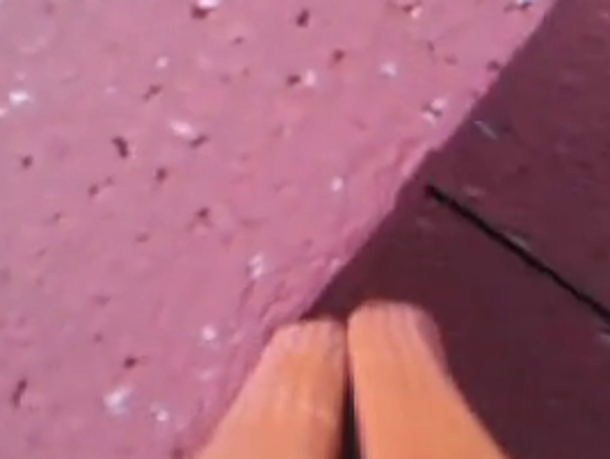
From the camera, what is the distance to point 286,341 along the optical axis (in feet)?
0.354

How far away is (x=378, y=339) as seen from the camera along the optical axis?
0.356 ft

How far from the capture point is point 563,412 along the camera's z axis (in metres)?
0.211

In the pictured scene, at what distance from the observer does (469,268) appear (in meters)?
0.214
